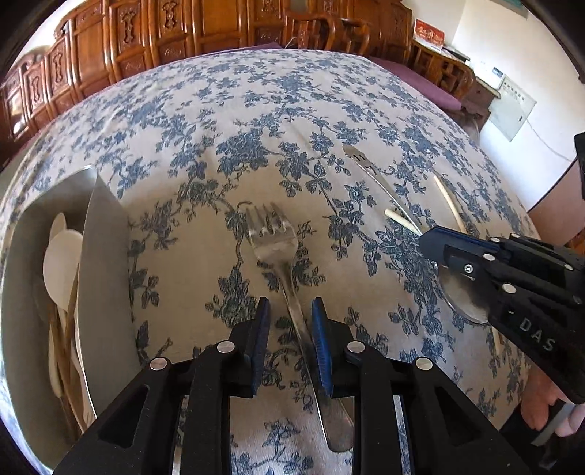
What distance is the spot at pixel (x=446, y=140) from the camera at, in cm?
26.1

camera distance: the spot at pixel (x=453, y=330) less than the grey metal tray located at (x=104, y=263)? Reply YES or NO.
NO

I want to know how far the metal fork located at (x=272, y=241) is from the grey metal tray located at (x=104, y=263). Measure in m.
0.105

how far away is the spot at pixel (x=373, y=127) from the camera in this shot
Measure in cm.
23.7

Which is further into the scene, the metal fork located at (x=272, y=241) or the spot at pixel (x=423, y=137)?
spot at pixel (x=423, y=137)

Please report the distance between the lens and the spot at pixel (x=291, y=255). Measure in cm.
13.3

